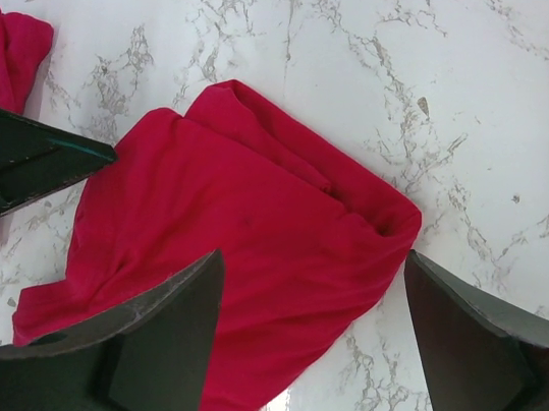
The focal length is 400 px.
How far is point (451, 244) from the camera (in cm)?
27.5
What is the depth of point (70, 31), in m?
0.399
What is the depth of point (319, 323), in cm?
26.0
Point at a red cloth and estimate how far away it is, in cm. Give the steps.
Position in the image: (230, 176)
Opposite edges: (87, 183), (326, 350)
Apparent size = √((326 - 87)² + (350 - 183)²) = 292 px
Real size ≈ 21.7 cm
Distance from the camera = focal length × real size / apparent size = 400 × 21.7 / 292 = 29.7 cm
